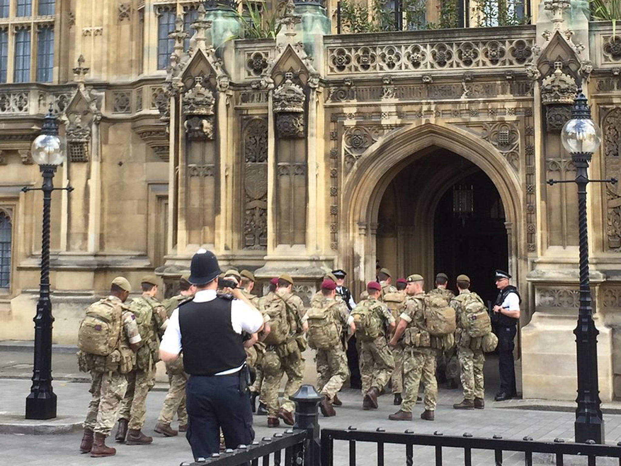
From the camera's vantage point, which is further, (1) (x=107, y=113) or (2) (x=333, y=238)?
(1) (x=107, y=113)

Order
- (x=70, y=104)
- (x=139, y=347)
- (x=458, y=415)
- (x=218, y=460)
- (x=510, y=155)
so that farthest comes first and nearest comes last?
(x=70, y=104) > (x=510, y=155) > (x=458, y=415) > (x=139, y=347) > (x=218, y=460)

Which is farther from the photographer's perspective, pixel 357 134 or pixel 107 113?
pixel 107 113

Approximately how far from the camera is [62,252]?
20.7m

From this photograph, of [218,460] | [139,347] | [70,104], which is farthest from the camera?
[70,104]

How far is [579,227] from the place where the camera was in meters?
10.9

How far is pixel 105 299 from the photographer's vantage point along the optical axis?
10.0 meters

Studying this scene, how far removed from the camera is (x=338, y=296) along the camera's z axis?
43.7 ft

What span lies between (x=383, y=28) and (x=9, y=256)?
34.7 feet

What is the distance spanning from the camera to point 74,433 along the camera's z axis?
1116cm

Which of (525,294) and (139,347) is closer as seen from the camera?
(139,347)

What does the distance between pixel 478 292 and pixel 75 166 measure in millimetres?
9486

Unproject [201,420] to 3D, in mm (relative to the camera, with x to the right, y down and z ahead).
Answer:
(-763, 1311, 6438)

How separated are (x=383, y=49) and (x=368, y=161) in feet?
6.02

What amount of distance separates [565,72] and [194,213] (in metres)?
6.40

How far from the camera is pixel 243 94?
15.7 meters

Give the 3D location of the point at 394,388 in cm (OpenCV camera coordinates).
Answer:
(125, 230, 1366)

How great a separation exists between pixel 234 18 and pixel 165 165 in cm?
537

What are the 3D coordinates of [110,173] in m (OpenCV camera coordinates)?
(-4.51, -1.35, 20.83)

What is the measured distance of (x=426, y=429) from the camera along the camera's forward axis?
11.2m

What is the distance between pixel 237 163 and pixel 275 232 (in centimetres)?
147

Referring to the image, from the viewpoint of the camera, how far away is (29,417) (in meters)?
11.6

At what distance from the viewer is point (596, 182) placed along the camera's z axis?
1210cm
